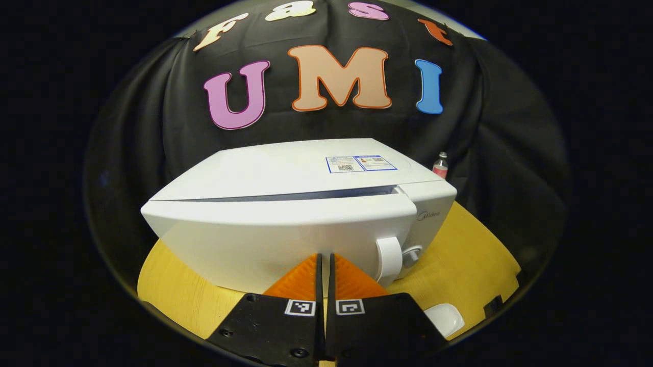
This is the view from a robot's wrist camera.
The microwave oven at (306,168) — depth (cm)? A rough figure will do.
~20cm
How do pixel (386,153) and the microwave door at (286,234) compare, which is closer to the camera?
the microwave door at (286,234)
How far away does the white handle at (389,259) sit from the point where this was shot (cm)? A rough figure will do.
~13cm
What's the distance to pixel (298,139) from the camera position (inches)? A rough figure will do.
~22in
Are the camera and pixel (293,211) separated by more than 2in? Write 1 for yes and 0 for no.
1
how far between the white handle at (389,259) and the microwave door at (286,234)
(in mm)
~96mm
